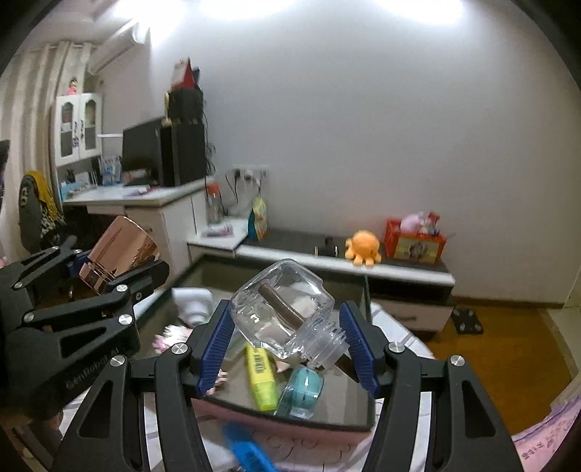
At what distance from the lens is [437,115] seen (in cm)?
88.3

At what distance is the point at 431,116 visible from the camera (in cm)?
89.6

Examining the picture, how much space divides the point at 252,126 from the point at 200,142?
1.077 ft

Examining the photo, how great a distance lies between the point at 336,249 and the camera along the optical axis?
113.1 cm

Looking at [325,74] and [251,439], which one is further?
[325,74]

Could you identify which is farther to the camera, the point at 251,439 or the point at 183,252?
the point at 183,252

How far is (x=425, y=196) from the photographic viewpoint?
111.1 centimetres

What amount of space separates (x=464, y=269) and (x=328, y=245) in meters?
1.05

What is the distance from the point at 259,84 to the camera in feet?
3.46

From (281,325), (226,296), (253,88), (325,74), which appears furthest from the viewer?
(253,88)

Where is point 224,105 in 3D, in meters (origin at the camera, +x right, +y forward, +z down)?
(-0.382, 1.152, -0.894)

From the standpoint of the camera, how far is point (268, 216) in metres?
1.42

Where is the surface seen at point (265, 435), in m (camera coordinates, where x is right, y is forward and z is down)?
(-0.020, 0.162, 0.183)

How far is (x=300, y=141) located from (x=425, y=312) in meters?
1.16

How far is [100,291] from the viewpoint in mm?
100

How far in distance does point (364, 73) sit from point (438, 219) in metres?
0.94

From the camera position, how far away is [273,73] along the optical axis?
1008 millimetres
